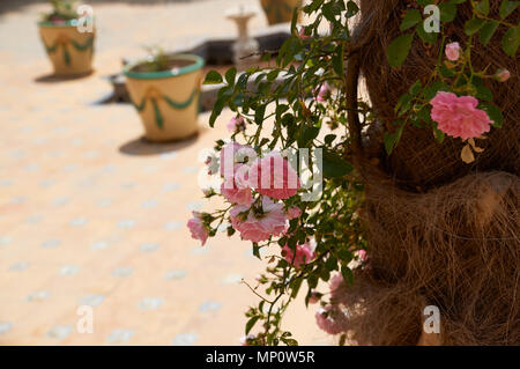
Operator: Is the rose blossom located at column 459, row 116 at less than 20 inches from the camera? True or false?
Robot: False.
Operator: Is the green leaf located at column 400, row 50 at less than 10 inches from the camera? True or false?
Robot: False.
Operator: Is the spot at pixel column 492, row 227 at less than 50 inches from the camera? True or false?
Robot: True.
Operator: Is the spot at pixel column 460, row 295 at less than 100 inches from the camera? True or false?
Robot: True.
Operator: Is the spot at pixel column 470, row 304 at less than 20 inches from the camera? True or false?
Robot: False.
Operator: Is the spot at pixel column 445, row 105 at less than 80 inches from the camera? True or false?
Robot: True.
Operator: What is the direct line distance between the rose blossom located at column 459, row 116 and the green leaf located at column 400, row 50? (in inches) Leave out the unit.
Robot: 3.3
